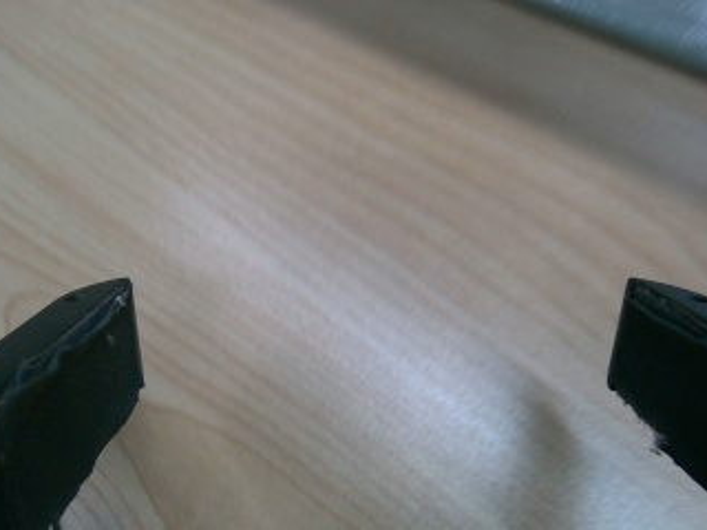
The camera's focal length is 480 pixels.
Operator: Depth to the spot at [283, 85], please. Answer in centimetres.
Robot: 17.3 cm.
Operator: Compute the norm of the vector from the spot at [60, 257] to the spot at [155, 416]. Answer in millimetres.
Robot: 59 mm.
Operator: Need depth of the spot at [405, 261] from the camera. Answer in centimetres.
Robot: 13.5 cm.
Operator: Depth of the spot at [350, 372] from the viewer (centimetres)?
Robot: 11.9 cm.
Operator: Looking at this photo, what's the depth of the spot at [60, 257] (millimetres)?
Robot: 137 mm.
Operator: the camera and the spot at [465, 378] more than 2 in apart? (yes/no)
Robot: Yes.
